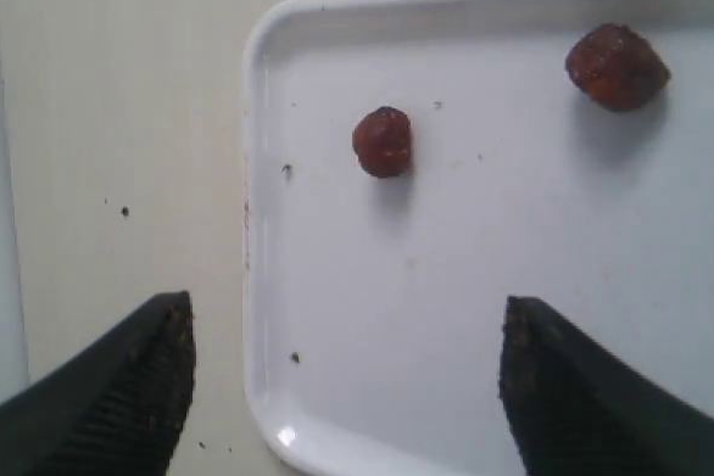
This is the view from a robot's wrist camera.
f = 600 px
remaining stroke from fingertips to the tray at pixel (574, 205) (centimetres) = 7.8
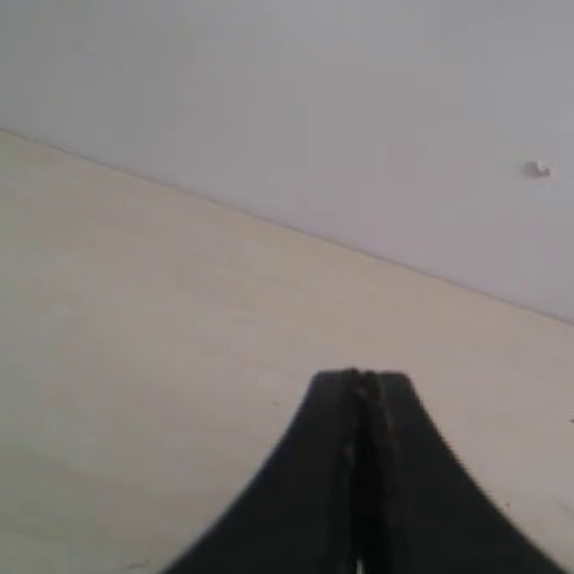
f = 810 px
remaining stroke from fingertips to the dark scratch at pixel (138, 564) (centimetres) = 17.8
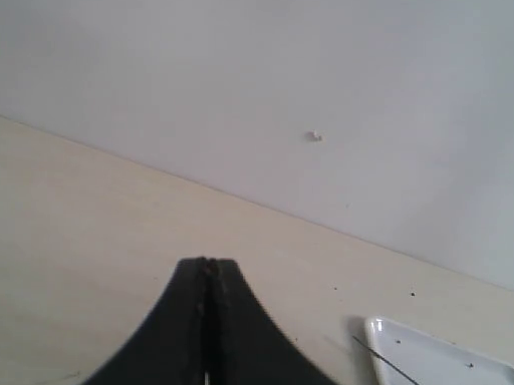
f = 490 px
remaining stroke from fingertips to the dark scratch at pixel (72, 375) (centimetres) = 17.8
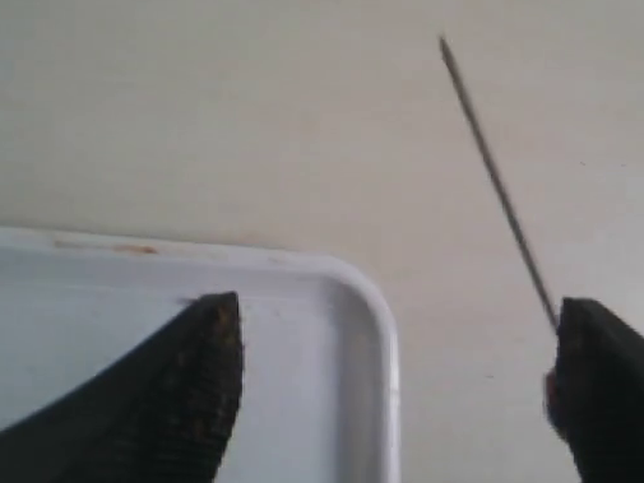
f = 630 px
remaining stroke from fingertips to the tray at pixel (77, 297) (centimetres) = 7.7
